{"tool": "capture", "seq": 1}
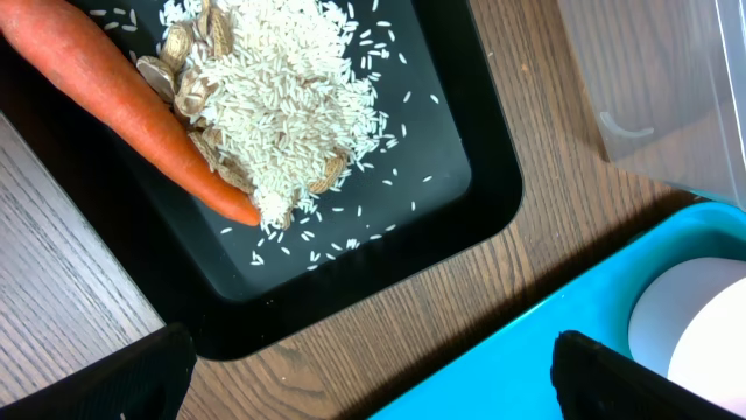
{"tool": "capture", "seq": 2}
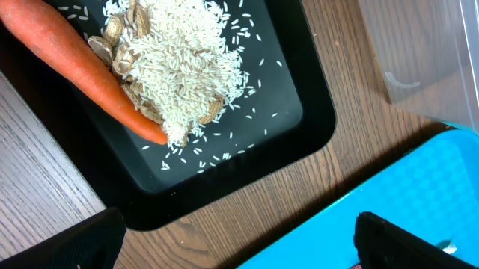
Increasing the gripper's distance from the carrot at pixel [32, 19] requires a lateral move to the right.
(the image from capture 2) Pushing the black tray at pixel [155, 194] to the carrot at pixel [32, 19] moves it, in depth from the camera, closer
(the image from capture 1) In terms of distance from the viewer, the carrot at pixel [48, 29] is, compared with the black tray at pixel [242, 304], closer.
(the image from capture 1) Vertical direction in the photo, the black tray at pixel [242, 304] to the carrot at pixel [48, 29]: up.
